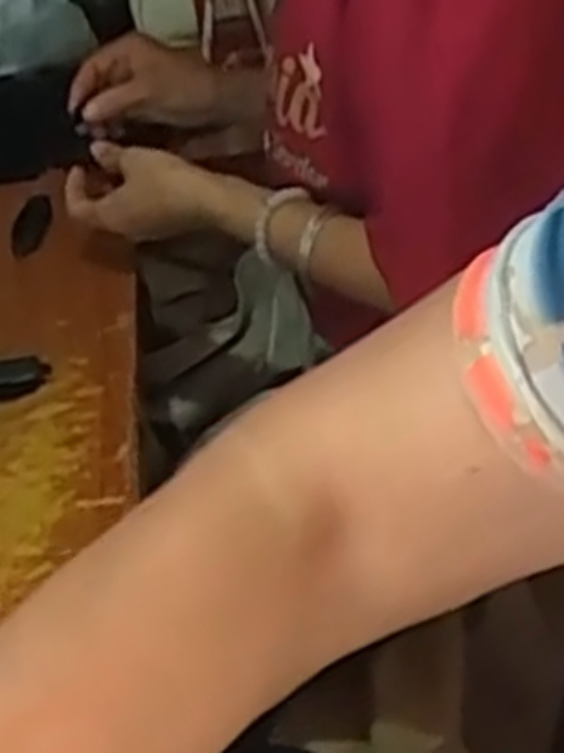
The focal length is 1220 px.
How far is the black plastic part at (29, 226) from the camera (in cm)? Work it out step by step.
Edges: (46, 194), (15, 257)
Actual size ≈ 5.4 cm
Size in pixels = sqrt((46 - 15)^2 + (257 - 194)^2) = 70 px
Distance = focal length * actual size / size in pixels = 1220 * 5.4 / 70 = 94.1 cm
